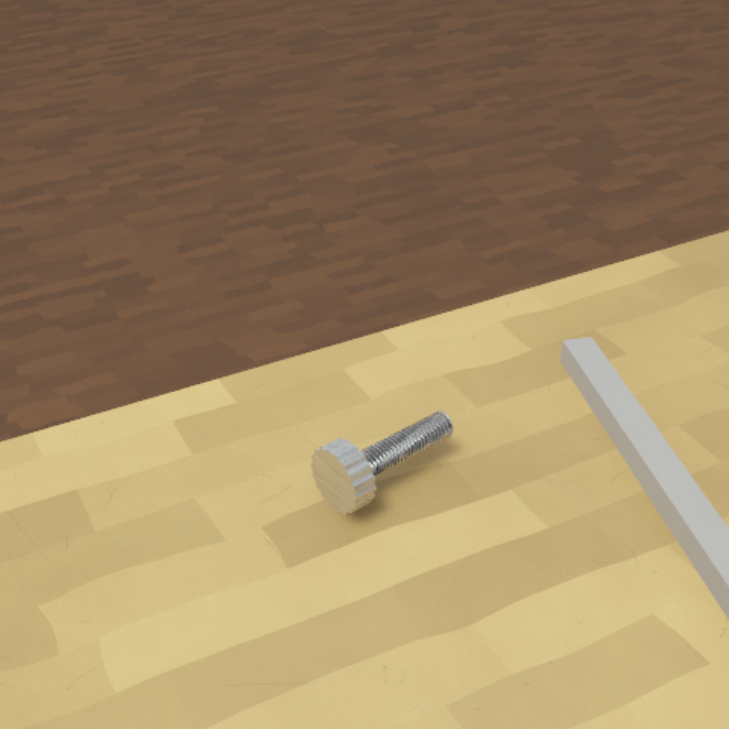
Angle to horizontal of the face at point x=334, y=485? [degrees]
90

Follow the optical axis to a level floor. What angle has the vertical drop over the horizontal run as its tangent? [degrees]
35

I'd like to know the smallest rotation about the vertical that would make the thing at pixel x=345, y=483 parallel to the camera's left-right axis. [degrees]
40

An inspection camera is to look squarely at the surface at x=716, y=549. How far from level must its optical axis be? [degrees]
89

